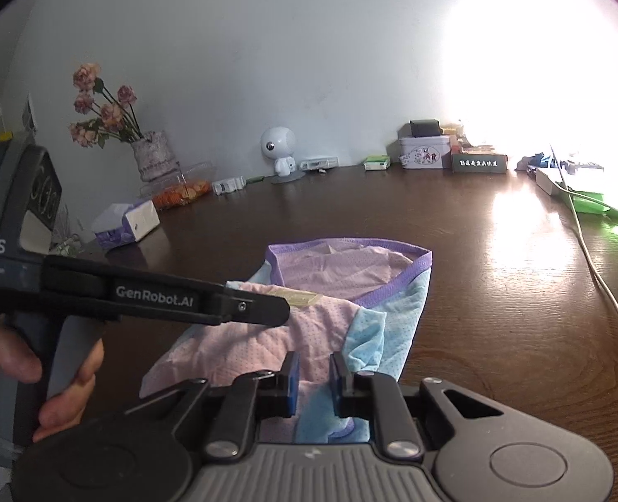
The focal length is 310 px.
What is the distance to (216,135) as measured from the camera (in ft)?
2.827

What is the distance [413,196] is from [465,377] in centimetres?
33.4

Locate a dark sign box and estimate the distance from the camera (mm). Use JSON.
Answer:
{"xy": [478, 162], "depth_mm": 489}

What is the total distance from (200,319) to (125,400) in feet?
0.522

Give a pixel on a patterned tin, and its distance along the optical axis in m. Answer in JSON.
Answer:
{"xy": [422, 152], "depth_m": 0.563}

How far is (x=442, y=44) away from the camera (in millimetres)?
491

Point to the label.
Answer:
(296,297)

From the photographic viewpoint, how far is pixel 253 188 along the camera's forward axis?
2.434 feet

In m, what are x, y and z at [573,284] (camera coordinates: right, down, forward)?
(0.227, 0.020, 0.192)

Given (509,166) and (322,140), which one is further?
(322,140)

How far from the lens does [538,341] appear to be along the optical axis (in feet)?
0.520

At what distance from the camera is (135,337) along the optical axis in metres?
0.281

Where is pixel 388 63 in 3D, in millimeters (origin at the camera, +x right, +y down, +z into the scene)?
(168, -415, 569)

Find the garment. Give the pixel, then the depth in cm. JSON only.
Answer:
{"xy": [347, 276], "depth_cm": 28.5}

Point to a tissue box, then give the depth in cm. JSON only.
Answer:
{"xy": [126, 226], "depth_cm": 58.8}

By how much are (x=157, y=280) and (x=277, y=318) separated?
0.065m

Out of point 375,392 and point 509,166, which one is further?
point 509,166

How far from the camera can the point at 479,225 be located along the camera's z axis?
0.318 m

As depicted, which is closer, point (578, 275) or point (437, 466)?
point (437, 466)

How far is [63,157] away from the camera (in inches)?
59.09

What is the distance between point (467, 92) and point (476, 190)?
27.4 cm

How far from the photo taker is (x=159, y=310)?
114 mm
